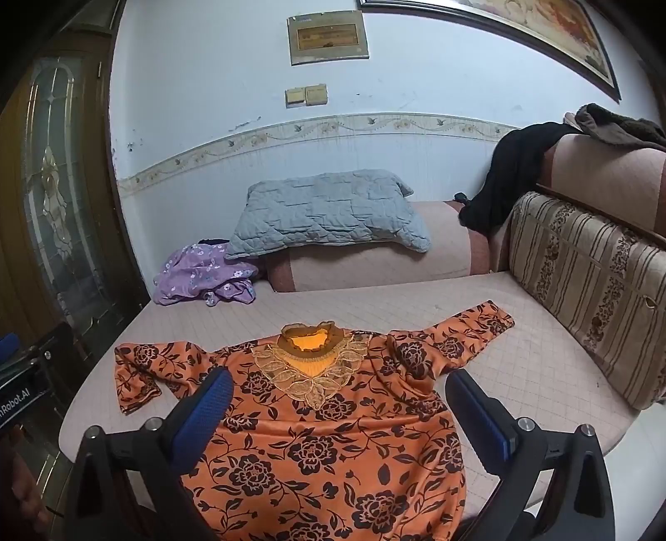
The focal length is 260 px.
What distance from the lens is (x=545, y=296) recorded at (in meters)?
0.59

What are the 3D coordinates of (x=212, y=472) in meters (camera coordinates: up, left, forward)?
(-0.274, 0.192, 0.286)

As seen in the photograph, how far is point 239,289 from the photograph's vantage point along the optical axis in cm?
74.9

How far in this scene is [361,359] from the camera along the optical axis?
0.51 meters

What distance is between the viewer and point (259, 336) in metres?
0.61

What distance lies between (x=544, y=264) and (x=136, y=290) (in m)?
1.72

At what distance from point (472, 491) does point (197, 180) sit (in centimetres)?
133.7

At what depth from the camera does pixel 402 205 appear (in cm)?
75.4

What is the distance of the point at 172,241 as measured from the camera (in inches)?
42.79

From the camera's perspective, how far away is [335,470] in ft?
0.99

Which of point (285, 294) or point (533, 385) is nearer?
point (533, 385)

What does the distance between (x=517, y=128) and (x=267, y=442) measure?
1.47m

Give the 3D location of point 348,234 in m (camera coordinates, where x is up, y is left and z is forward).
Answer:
(0.168, -0.030, 0.727)

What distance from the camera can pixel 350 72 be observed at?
75.2cm

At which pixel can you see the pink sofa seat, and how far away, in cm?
(520, 365), 43.1 cm

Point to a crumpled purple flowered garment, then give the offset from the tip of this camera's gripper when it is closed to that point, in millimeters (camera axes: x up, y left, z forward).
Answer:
(200, 275), offset (94, 450, 627)

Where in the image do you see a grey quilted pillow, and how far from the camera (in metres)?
(329,213), 0.725 metres

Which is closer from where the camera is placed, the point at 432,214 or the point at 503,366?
the point at 503,366

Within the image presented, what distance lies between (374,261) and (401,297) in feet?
0.48

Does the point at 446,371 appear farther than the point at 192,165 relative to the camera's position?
No
